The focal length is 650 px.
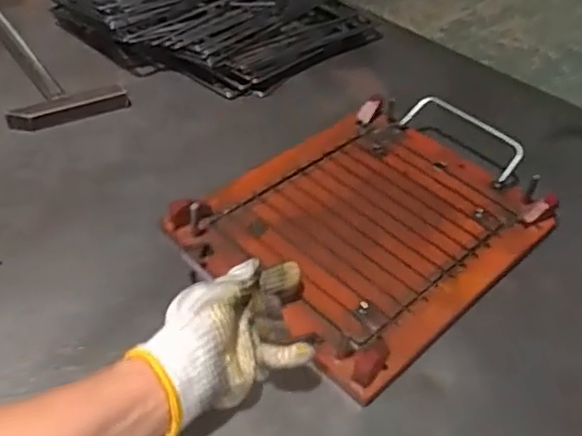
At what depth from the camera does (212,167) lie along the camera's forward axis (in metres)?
0.671

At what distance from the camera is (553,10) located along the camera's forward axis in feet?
7.919

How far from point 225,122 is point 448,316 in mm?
337

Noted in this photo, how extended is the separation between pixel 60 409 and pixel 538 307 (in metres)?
0.396

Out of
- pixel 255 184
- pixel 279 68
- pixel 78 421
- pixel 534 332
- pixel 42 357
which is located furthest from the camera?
pixel 279 68

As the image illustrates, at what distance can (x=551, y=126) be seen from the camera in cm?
78.7

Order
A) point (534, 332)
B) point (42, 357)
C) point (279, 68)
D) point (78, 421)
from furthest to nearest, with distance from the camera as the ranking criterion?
point (279, 68)
point (534, 332)
point (42, 357)
point (78, 421)

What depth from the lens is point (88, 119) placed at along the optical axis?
0.710 meters

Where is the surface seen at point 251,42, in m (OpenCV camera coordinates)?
(-0.048, -0.210, 0.788)

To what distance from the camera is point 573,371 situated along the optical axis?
51.8 centimetres

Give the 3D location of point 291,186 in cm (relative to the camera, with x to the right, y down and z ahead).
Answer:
(0.0, -3.0, 64.2)

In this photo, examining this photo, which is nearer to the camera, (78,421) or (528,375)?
(78,421)

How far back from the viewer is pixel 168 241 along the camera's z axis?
0.590m

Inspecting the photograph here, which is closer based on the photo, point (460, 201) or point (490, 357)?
point (490, 357)

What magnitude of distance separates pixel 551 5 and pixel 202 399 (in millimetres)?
2422

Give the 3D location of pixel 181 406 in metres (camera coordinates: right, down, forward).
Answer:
(-0.070, 0.122, 0.413)

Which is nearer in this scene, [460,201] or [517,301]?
[517,301]

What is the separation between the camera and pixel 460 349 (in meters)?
0.526

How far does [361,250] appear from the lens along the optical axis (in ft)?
1.938

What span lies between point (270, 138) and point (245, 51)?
139 millimetres

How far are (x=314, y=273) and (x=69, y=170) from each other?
0.906 feet

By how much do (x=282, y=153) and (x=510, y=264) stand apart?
9.85 inches

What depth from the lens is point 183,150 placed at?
692 mm
